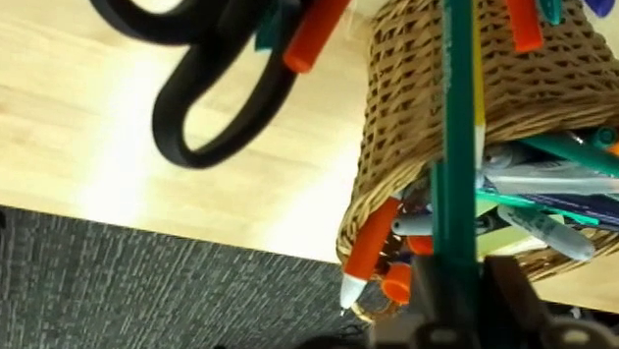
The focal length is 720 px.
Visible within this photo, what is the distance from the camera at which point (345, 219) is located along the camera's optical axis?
1.068ft

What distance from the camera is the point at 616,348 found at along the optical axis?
120 mm

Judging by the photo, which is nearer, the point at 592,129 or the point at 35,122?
the point at 592,129

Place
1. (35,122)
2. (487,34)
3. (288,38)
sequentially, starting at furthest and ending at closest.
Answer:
(35,122), (487,34), (288,38)

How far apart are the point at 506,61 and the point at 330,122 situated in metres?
0.17

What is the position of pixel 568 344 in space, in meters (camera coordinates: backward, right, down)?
(-0.121, 0.045, 0.029)

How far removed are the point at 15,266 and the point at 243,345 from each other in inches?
52.39

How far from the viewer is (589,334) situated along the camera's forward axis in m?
0.12

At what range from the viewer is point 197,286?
2.92 metres

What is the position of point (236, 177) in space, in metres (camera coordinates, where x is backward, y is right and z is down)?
(-0.496, -0.049, 0.002)

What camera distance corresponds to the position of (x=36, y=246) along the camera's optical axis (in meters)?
2.48

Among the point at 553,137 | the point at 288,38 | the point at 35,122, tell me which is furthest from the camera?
the point at 35,122

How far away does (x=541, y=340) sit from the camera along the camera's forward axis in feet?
0.41

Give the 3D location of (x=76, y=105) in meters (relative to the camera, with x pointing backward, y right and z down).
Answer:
(-0.414, -0.131, -0.038)

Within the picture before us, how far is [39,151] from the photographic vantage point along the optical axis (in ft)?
1.47

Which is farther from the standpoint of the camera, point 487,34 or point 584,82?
point 487,34

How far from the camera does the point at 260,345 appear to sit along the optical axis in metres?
3.61

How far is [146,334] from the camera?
10.767 ft

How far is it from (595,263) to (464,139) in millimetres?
606

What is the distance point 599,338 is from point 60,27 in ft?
1.03

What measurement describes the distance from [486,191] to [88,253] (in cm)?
241.4

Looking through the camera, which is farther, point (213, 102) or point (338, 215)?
point (338, 215)

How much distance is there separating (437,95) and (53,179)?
27.5 cm
